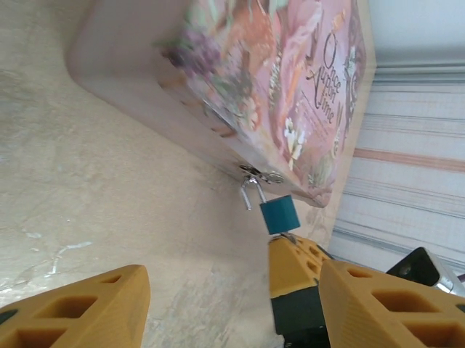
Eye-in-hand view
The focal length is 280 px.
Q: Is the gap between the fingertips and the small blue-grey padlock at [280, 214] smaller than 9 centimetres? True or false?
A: false
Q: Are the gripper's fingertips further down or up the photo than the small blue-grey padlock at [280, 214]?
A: down
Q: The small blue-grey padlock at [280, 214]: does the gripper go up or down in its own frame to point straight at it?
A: down
